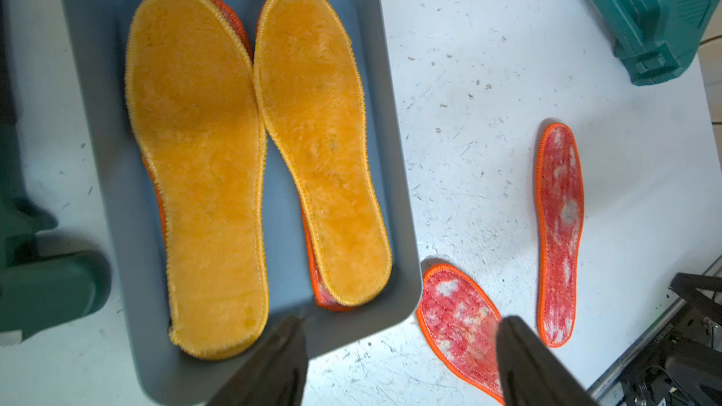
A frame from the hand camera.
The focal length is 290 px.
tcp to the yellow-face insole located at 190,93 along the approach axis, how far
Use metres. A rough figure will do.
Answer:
0.13
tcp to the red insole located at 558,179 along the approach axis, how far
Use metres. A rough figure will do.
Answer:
0.23
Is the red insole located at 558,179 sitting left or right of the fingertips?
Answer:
right
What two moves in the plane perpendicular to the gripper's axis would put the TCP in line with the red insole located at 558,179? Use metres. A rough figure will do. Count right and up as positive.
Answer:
[0.18, -0.08]
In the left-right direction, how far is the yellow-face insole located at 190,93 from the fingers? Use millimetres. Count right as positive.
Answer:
-143
